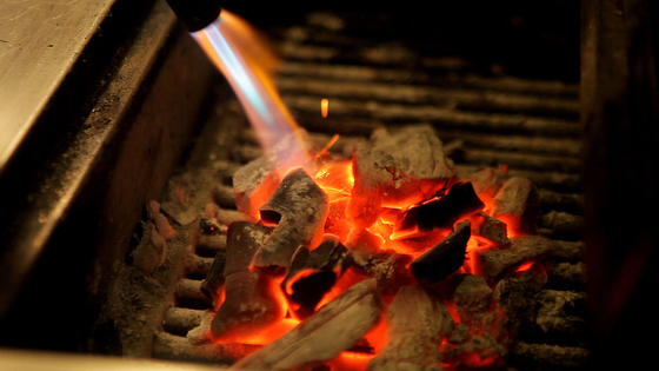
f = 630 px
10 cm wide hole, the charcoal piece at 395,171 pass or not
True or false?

True

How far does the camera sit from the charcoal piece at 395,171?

The charcoal piece at 395,171 is at a depth of 38.0 cm.

